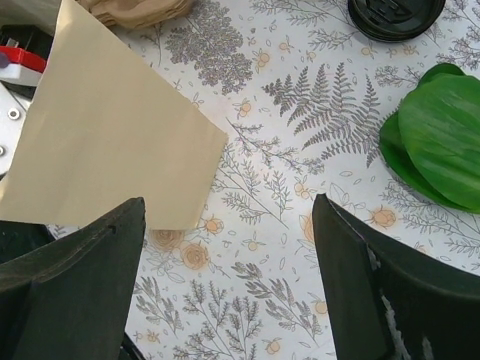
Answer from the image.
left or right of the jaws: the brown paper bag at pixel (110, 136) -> left
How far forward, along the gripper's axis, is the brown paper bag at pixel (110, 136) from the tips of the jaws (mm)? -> 78
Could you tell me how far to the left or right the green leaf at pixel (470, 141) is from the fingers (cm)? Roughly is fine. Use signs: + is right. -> +19
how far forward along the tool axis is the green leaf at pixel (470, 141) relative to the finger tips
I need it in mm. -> 129
